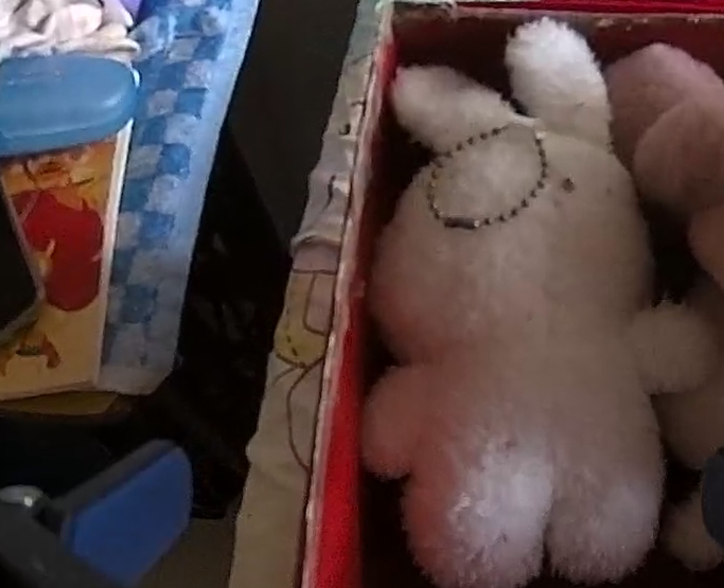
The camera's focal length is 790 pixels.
Q: Depth to the white bunny located at (504, 274), please. Answer in meters. Reply in plain English.
A: The white bunny located at (504, 274) is at a depth of 0.180 metres.
Q: The red box located at (339, 439) and pixel (35, 111): which one is nearer to the camera? Reply in plain English.
A: Between the red box located at (339, 439) and pixel (35, 111), the one closer to the camera is the red box located at (339, 439).
Q: Which is farther out, pixel (577, 48) or pixel (136, 273)? Reply in plain English.
A: Of pixel (577, 48) and pixel (136, 273), the one farther from the camera is pixel (136, 273).
Q: How far from the camera would you say pixel (76, 10) is, in meters? Reply in plain English.
A: The camera sees pixel (76, 10) at a depth of 0.430 metres.
